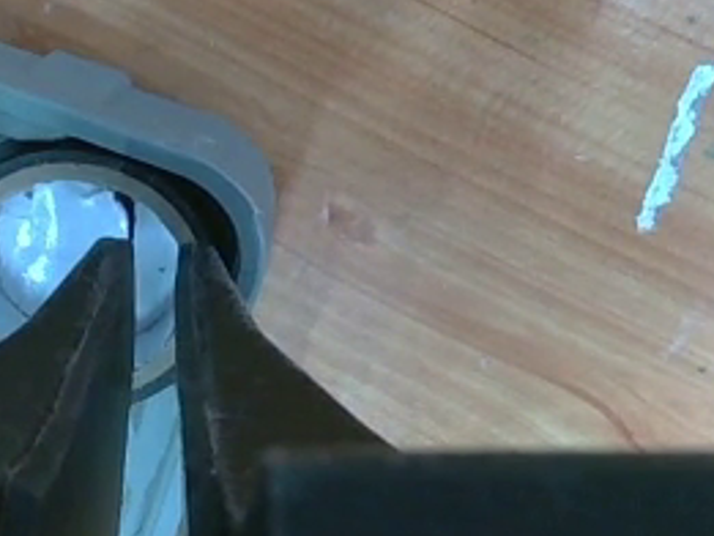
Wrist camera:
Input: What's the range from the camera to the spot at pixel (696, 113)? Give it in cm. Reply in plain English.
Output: From where the picture was taken, the spot at pixel (696, 113) is about 14.9cm away.
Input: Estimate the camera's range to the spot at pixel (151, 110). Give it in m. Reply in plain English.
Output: The estimated depth of the spot at pixel (151, 110) from the camera is 0.146m.
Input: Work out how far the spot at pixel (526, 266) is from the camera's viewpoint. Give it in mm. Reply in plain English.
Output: The spot at pixel (526, 266) lies at roughly 165mm from the camera.
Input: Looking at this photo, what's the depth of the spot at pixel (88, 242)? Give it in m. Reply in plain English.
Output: Seen from the camera, the spot at pixel (88, 242) lies at a depth of 0.154m.
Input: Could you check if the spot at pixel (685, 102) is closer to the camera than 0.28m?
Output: Yes.
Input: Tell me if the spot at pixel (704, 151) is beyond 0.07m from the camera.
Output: Yes.
